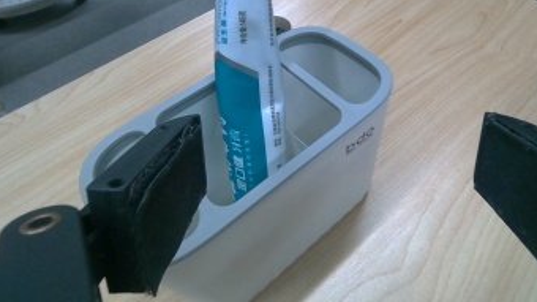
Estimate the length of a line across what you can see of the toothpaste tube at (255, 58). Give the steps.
True size ≈ 3.1 cm
Opposite edges: (215, 63), (279, 56)
Size in the image = √((279 - 215)² + (63 - 56)²) = 64 px
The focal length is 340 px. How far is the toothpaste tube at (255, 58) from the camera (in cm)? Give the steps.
Distance from the camera = focal length · true size / size in the image = 340 · 3.1 / 64 = 16.5 cm
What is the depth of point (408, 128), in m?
0.29
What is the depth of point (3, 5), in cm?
139.9
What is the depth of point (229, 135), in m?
0.17
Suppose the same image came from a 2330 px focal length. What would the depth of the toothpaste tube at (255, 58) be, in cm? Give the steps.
Distance from the camera = focal length · true size / size in the image = 2330 · 3.1 / 64 = 112.9 cm
